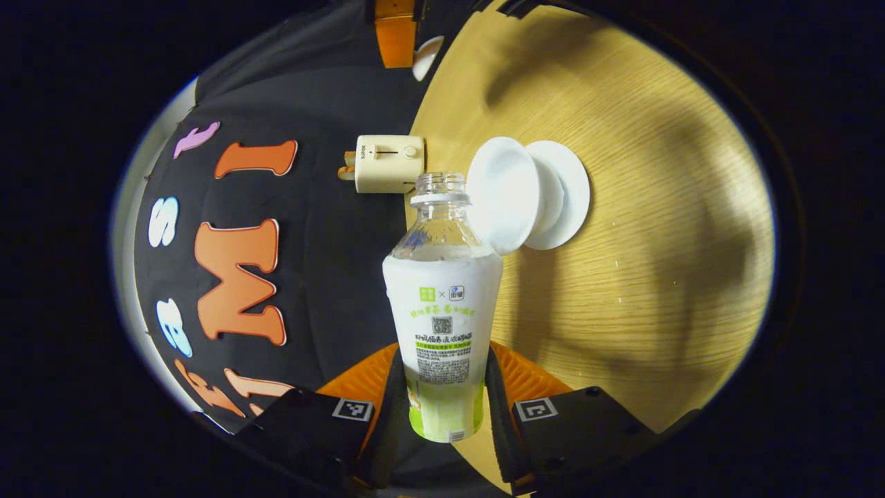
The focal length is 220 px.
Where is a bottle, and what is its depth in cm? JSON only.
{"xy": [444, 267], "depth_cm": 8.4}
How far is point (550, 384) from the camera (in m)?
0.077
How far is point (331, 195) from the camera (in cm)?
60.3
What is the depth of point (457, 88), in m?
0.242
